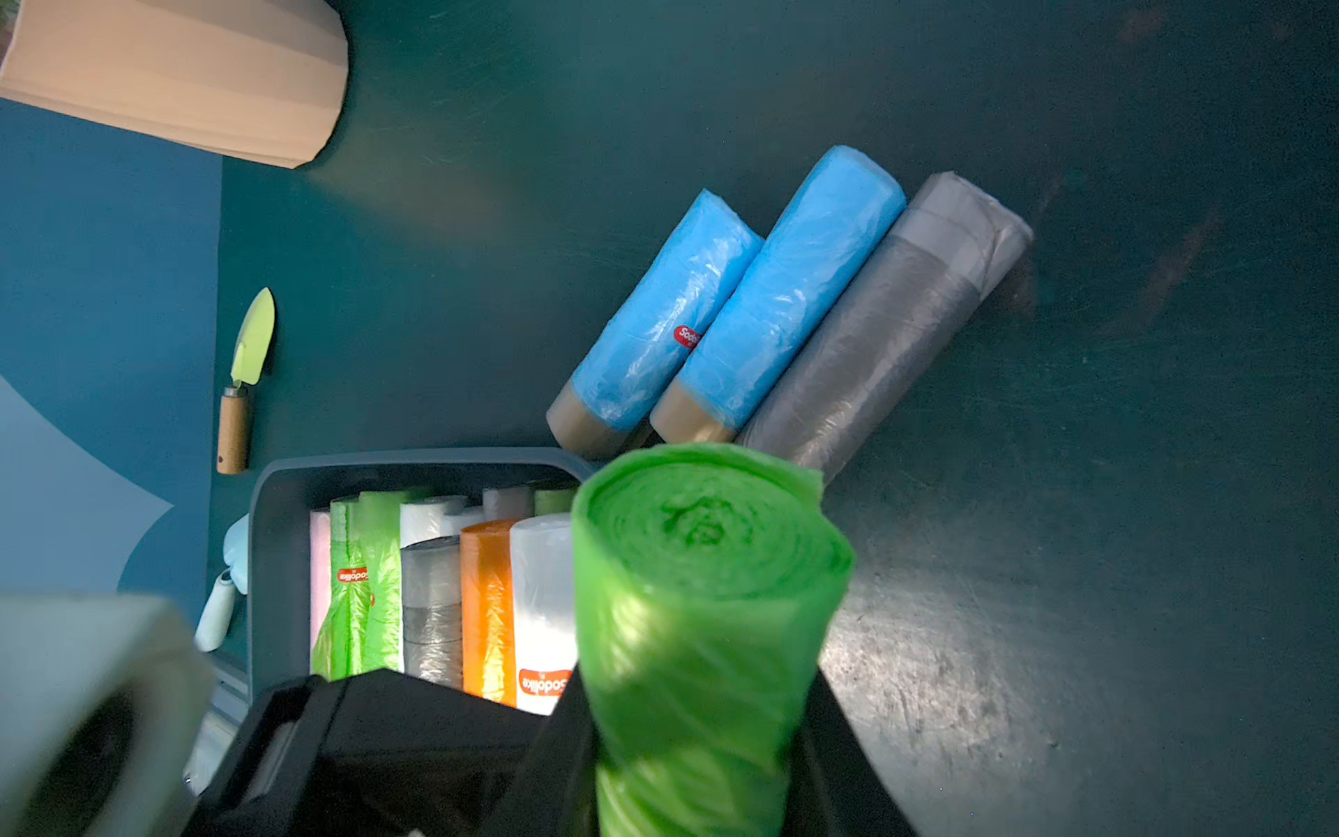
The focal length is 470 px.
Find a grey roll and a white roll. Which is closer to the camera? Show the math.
Grey roll: pixel (955, 242), depth ≈ 18.3 cm
White roll: pixel (420, 515), depth ≈ 32.0 cm
Depths: 18.3 < 32.0
Answer: grey roll
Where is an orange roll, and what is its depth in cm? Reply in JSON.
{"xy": [485, 542], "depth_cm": 24.1}
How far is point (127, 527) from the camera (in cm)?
52.5
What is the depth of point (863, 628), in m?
0.23
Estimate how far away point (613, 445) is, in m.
0.27
